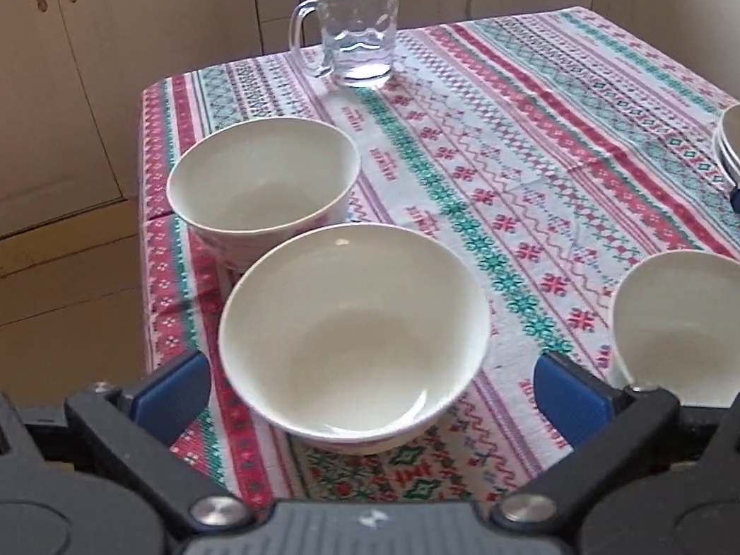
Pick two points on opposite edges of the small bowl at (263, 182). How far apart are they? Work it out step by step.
Actual size ≈ 10.7 cm
Edges: (186, 223), (351, 140)
Apparent size = √((351 − 186)² + (223 − 140)²) = 185 px
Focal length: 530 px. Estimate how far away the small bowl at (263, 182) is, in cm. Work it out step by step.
Distance = focal length × actual size ÷ apparent size = 530 × 10.7 ÷ 185 = 30.7 cm
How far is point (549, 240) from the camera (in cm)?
31.2
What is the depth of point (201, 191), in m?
0.302
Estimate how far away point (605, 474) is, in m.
0.069
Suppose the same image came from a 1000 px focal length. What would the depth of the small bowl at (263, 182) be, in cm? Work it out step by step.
Distance = focal length × actual size ÷ apparent size = 1000 × 10.7 ÷ 185 = 57.8 cm
